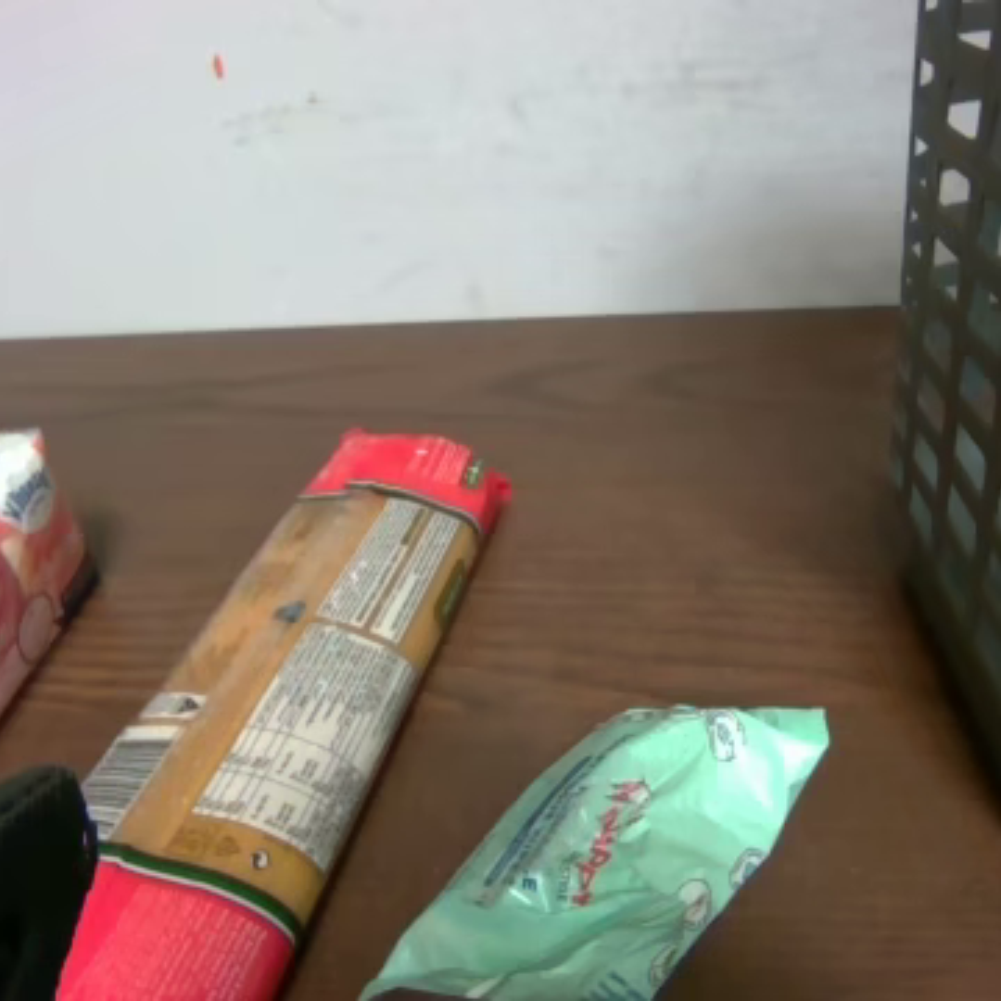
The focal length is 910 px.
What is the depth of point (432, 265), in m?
0.596
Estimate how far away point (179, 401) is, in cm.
54.3
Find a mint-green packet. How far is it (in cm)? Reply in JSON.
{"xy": [624, 846], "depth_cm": 22.4}
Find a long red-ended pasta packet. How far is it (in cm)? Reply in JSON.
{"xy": [234, 774], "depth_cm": 26.9}
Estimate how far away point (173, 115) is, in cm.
54.9
